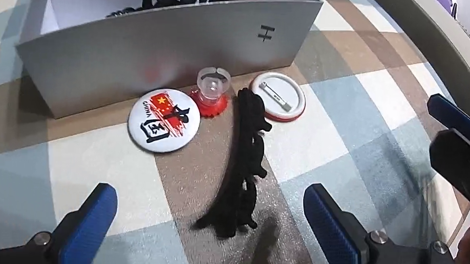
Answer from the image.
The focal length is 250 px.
If a slot were just wide enough for the round badge located at (163, 119) to pass through, could the grey box located at (85, 60) pass through it too?
(1) no
(2) yes
(1)
From the viewpoint of someone looking out from the camera, is the round badge located at (163, 119) on their left or right?
(1) right
(2) left
(2)
When sorting by increasing size, is it an error if the grey box located at (85, 60) comes earlier than the round badge located at (163, 119)?
(1) yes
(2) no
(1)
